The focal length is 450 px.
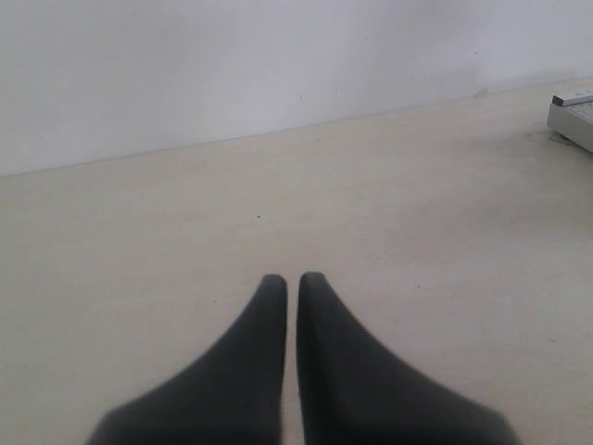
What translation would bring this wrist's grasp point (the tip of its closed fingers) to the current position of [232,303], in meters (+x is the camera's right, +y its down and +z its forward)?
(-0.055, 0.054, 0.269)

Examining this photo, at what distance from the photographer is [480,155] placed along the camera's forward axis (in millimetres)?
553

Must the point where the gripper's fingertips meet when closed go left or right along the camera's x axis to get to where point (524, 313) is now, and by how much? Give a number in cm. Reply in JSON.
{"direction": "right", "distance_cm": 16.7}

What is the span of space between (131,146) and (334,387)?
66.6cm

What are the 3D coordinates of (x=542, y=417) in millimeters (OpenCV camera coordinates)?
(145, 126, 270)

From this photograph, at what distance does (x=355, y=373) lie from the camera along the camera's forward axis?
70mm

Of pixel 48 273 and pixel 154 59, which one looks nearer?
pixel 48 273

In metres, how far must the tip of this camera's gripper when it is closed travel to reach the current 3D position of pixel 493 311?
0.271

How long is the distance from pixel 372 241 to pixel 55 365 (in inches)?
11.25

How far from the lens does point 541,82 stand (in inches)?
28.09

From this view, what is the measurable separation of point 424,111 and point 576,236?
0.336 meters

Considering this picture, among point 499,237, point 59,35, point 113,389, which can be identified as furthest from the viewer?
point 59,35

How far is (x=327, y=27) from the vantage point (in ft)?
2.035

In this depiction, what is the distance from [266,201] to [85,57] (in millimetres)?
308

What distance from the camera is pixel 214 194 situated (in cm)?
56.0

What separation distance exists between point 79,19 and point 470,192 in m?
0.506

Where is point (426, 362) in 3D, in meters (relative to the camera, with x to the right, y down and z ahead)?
(0.090, 0.109, 0.313)

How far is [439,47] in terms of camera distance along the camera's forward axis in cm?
66.0

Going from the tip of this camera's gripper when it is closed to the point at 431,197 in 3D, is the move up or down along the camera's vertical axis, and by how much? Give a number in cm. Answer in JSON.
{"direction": "up", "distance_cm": 3.8}

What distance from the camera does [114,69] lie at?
608mm

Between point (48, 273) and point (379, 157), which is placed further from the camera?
point (379, 157)

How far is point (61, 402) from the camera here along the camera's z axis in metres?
0.327

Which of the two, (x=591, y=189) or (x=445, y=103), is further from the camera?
(x=445, y=103)

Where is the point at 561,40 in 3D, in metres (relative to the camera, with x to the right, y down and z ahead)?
(0.393, -0.238, 0.677)

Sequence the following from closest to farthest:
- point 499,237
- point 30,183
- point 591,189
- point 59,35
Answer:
point 499,237 < point 591,189 < point 59,35 < point 30,183

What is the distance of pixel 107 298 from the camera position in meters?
0.418

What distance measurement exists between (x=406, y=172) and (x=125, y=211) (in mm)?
339
